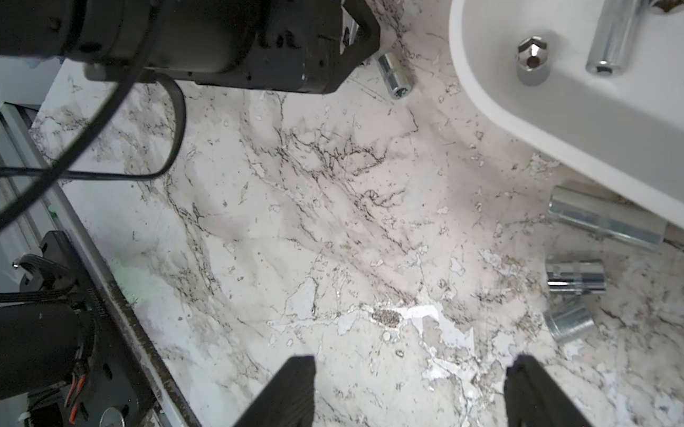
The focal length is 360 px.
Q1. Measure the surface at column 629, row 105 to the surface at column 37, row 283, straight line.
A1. 45.6 cm

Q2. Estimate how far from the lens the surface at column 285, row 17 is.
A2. 12.8 cm

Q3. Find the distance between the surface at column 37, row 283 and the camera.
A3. 35.7 cm

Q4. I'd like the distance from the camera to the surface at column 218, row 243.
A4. 29.3 cm

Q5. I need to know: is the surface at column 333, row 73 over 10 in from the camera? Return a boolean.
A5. false

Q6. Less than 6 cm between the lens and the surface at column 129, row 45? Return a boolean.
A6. false

